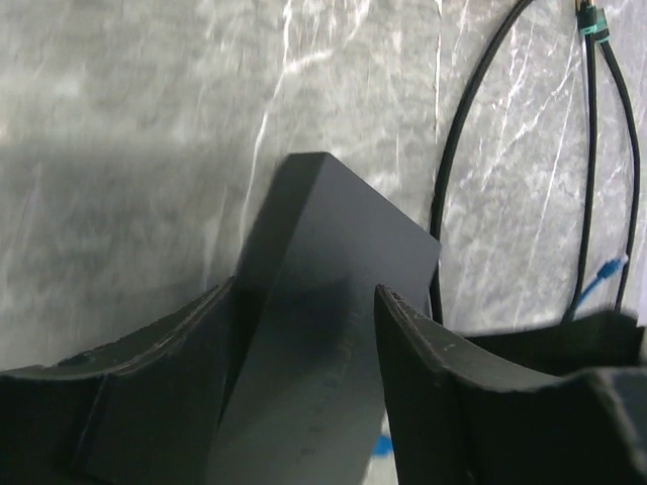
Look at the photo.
[request] fingertips to the switch port seen at <349, 244> under 0.77 inches? Yes or no?
[reply] No.
